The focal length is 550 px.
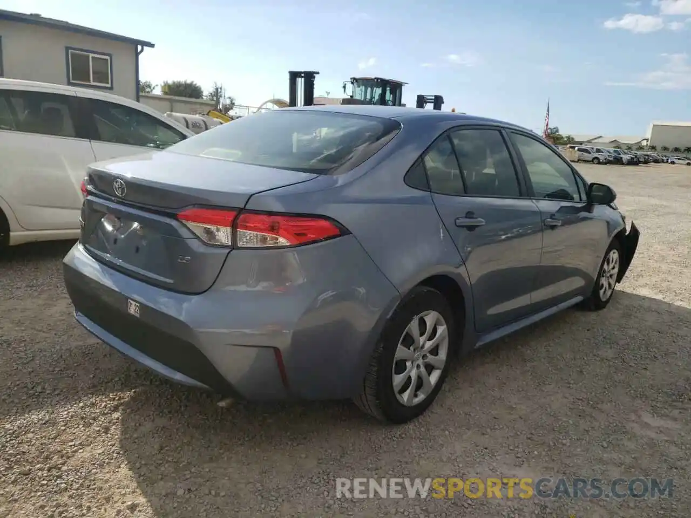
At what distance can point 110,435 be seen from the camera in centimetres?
257

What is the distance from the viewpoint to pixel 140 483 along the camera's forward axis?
2266mm

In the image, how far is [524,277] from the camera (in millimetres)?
3475

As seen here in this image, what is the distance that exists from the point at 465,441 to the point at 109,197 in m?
2.08

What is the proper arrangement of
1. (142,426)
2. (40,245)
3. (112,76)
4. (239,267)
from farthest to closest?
(112,76) → (40,245) → (142,426) → (239,267)

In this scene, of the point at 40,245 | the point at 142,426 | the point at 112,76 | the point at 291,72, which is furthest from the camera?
the point at 112,76

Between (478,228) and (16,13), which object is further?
(16,13)

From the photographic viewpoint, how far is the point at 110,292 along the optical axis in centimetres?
251

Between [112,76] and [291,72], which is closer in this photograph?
[291,72]

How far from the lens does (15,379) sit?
3.00 m

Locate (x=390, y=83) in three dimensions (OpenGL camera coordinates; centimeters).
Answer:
(157, 611, -1930)

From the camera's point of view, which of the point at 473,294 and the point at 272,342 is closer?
the point at 272,342

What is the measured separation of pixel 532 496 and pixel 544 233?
1.77 m

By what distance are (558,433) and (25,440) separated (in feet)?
8.45

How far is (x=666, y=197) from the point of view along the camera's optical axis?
16.8 meters

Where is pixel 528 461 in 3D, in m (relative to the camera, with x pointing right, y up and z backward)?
(0.86, -0.95, -2.62)

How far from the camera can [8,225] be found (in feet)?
15.7

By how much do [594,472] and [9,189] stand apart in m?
4.80

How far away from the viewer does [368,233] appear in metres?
2.41

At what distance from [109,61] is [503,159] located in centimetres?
1769

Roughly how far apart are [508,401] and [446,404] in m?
0.39

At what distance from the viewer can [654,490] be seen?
2488mm

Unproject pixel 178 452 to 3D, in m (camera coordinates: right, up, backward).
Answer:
(-0.75, -0.87, -2.48)
